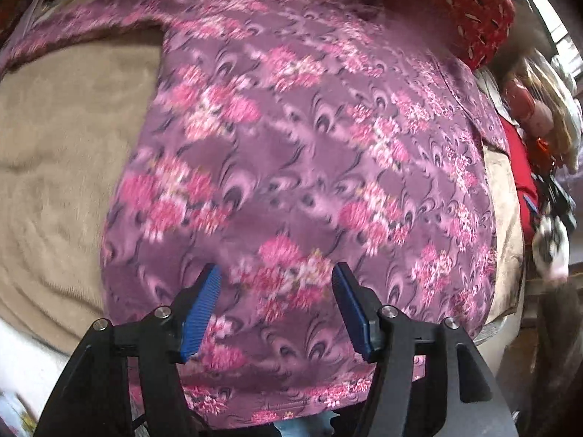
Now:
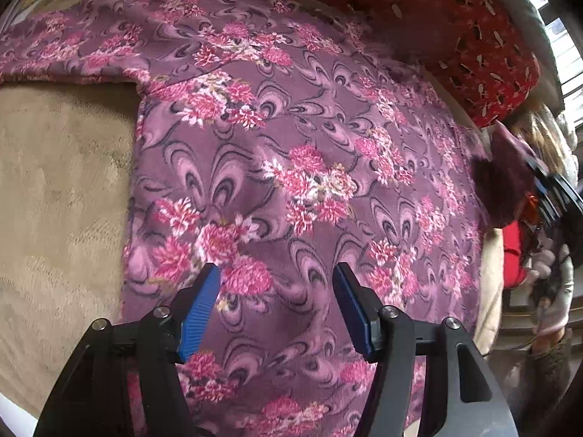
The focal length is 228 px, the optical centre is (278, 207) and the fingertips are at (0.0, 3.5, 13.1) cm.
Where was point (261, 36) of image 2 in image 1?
out of view
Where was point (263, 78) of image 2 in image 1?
[248, 17]
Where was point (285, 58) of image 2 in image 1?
[264, 7]
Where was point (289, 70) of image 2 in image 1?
[268, 13]
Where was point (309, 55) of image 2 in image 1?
[283, 4]
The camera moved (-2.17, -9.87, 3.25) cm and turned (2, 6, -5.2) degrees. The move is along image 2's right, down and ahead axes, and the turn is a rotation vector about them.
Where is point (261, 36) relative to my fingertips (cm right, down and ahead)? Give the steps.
Match in image 1: out of view, so can't triangulate
Estimated depth ≈ 15.8 cm
Right of the camera ≈ -1.5 cm
Down from the camera ≈ -15.0 cm
Offset = (right, down, depth) - fingertips = (-1.5, -15.0, 15.8) - (0.0, 3.5, 13.1) = (-1.5, -18.5, 2.7) cm
Between the fingers? no
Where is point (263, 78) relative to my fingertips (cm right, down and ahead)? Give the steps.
Match in image 1: (248, 17)
Lens distortion: too large to triangulate
Estimated depth ≈ 14.8 cm
Right of the camera ≈ -1.1 cm
Down from the camera ≈ -9.5 cm
Offset = (right, down, depth) - fingertips = (-1.1, -9.5, 14.8) - (0.0, 3.5, 13.1) = (-1.1, -13.0, 1.7) cm
Between the fingers? no
